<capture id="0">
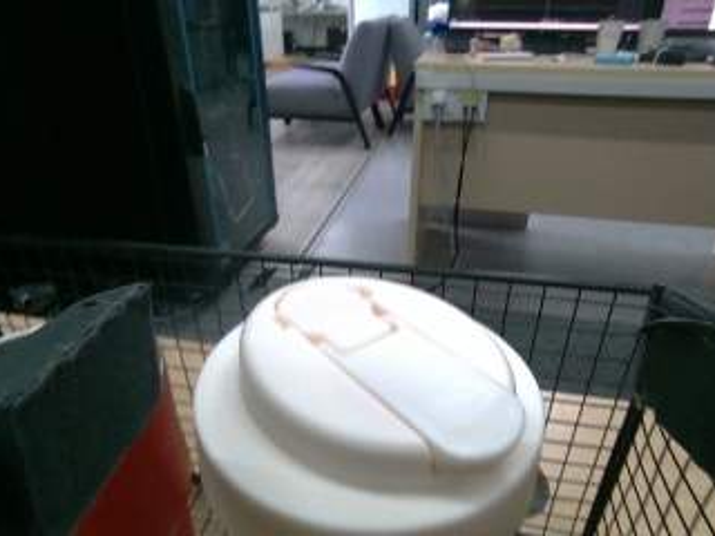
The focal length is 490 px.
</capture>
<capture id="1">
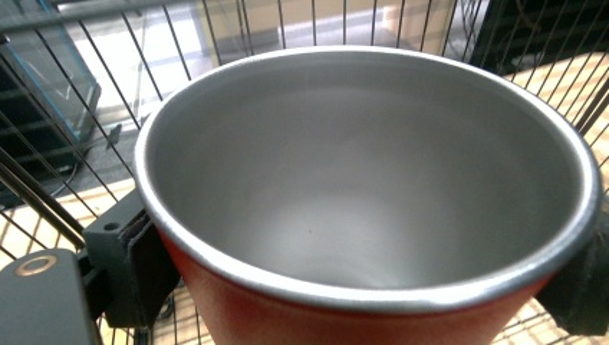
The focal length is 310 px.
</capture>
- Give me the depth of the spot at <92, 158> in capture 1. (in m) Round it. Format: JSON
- {"value_m": 1.3}
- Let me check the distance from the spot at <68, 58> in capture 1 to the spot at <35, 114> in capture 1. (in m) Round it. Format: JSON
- {"value_m": 0.5}
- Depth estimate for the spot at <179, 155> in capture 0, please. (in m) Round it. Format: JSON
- {"value_m": 1.3}
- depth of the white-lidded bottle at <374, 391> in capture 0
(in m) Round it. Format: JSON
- {"value_m": 0.1}
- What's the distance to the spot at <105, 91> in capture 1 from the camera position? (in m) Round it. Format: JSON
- {"value_m": 1.6}
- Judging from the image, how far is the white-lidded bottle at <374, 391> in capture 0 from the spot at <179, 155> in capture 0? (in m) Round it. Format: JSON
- {"value_m": 1.3}
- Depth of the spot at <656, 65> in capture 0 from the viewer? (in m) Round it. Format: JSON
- {"value_m": 1.3}
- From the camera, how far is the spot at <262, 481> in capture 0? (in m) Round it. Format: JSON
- {"value_m": 0.1}
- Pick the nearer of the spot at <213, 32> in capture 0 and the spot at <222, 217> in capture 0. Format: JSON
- {"value": "spot at <213, 32> in capture 0"}
